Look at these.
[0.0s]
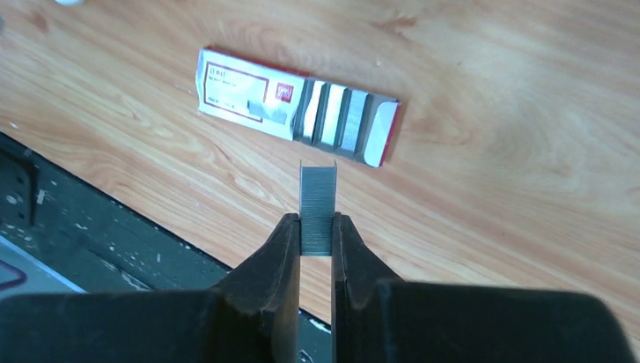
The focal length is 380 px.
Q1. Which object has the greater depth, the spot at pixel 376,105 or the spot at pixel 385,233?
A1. spot at pixel 385,233

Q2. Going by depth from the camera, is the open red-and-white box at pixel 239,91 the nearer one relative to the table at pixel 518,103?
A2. No.

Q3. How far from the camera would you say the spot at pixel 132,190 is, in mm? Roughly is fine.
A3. 302

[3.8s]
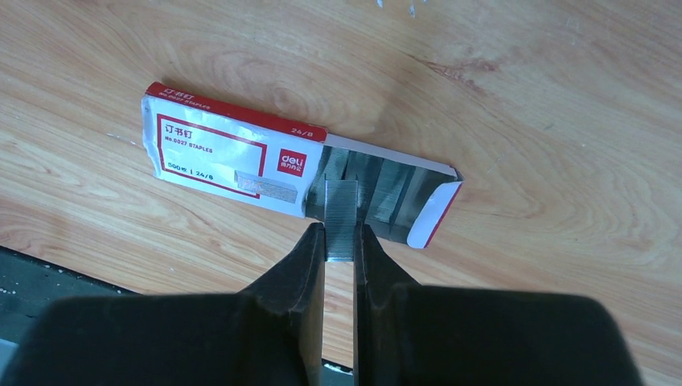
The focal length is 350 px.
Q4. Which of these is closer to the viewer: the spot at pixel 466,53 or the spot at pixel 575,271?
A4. spot at pixel 466,53

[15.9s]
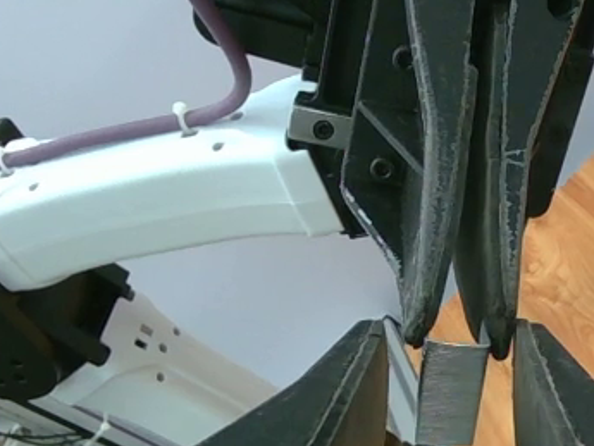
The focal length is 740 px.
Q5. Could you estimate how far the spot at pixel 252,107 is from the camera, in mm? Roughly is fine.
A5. 345

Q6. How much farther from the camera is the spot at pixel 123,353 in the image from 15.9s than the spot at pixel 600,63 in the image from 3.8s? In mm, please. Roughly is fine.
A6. 344

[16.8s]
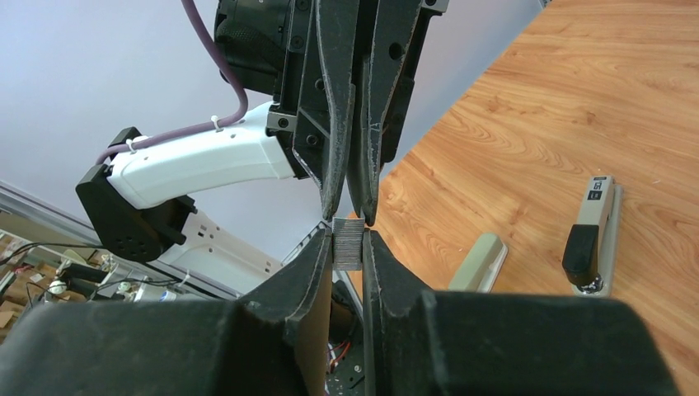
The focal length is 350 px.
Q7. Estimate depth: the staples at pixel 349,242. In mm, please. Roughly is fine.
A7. 138

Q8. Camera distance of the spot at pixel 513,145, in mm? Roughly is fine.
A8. 590

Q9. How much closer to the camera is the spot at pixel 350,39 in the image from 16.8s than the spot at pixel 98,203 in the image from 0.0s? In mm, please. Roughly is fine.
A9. 164

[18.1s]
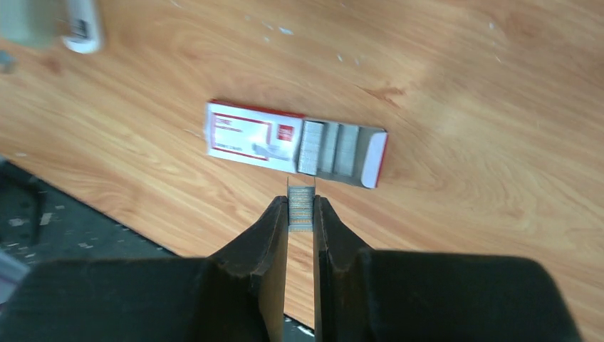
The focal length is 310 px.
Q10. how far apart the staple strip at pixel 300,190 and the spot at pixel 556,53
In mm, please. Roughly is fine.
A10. 153

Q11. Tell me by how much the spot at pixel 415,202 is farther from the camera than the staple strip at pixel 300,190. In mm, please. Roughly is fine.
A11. 62

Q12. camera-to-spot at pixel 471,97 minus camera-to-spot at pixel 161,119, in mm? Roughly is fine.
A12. -60

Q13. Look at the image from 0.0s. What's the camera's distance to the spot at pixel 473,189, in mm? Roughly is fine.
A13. 210

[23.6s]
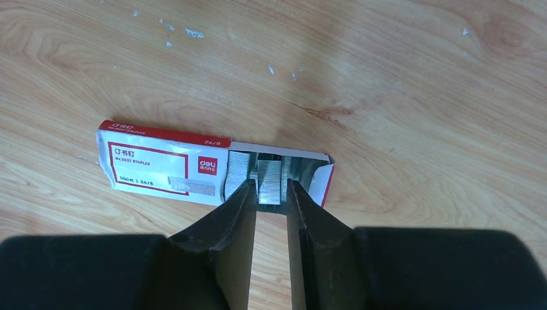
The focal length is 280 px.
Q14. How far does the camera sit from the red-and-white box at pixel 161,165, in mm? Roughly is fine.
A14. 145

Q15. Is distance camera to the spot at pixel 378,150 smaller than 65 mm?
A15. No.

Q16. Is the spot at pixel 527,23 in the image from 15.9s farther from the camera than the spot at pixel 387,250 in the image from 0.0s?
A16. No.

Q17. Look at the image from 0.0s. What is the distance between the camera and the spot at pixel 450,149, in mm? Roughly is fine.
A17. 206

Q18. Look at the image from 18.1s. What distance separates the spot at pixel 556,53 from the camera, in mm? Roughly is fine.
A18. 159

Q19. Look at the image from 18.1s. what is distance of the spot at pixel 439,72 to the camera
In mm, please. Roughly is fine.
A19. 176

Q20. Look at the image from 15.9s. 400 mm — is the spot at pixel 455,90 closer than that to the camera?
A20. Yes.

